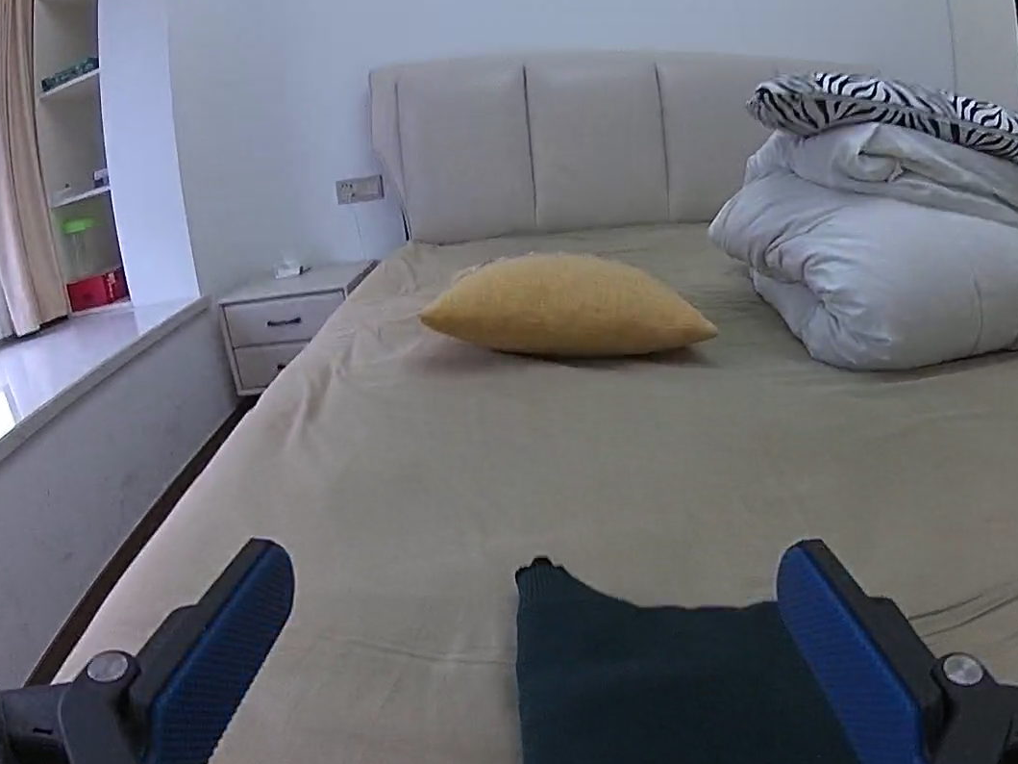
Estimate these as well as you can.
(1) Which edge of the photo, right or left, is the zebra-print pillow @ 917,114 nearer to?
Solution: right
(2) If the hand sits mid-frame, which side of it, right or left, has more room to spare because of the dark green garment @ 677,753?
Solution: left
